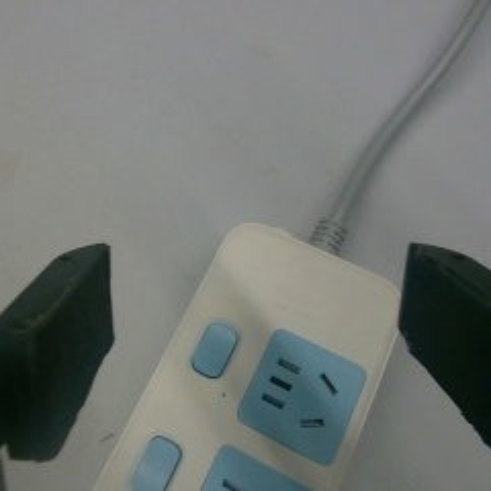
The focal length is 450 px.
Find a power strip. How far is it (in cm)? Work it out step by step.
Pixel: (250, 414)
Opposite edges: (169, 348), (356, 441)
Size in pixels = sqrt((356 - 169)^2 + (441 - 348)^2) = 209 px
Real size ≈ 6.8 cm
Depth = focal length * real size / size in pixels = 450 * 6.8 / 209 = 14.6 cm
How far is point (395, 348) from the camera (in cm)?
17.5
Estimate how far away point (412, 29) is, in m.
0.22
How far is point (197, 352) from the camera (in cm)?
15.1
